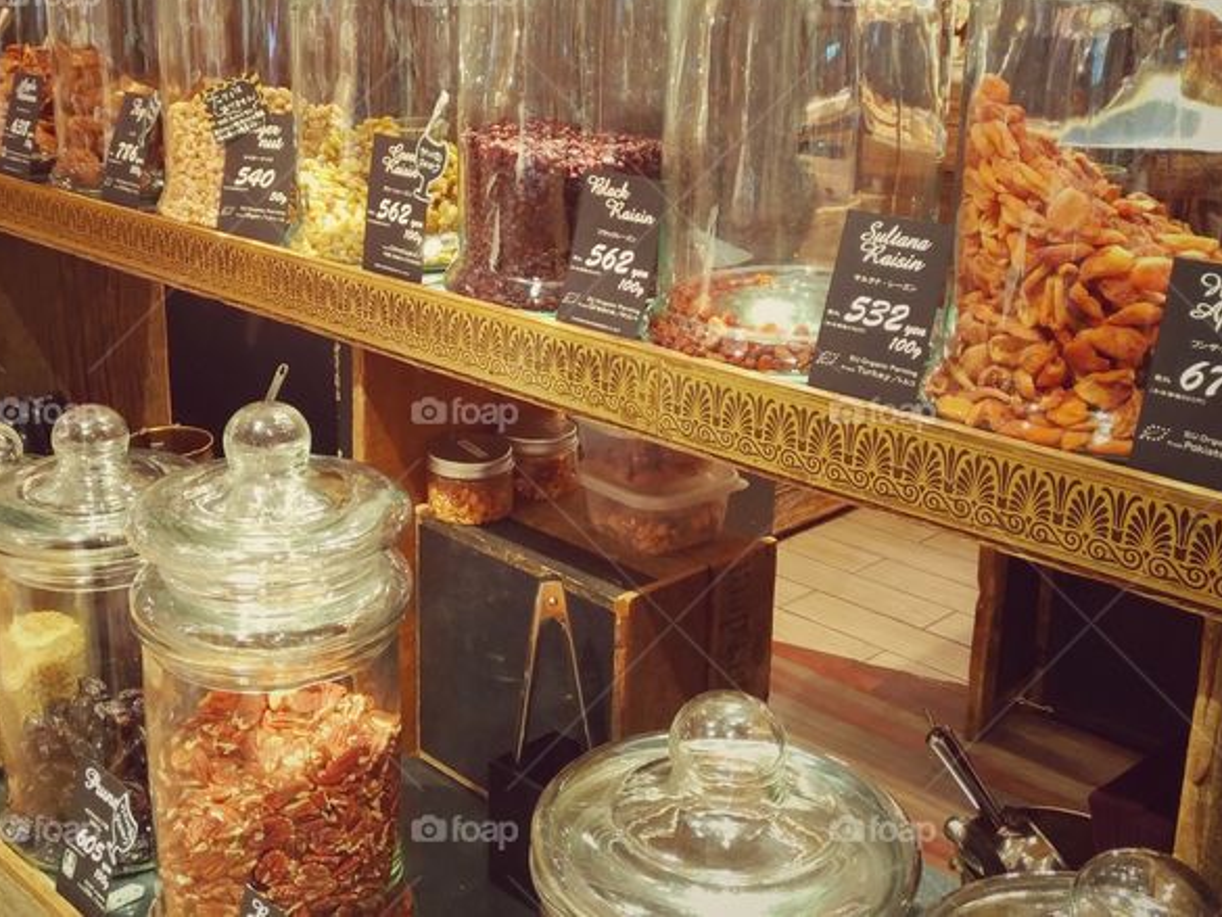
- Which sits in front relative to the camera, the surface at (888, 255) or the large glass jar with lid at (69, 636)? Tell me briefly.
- The surface at (888, 255), by the look of it.
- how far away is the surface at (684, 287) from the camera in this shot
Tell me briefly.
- That's 4.3ft.
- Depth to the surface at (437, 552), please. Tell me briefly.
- The depth is 5.7ft.
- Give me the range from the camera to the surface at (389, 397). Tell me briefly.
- It's roughly 5.7ft from the lens.
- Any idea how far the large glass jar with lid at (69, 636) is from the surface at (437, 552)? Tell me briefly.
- About 1.1ft.
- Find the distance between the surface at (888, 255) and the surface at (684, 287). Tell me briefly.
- About 0.6ft apart.
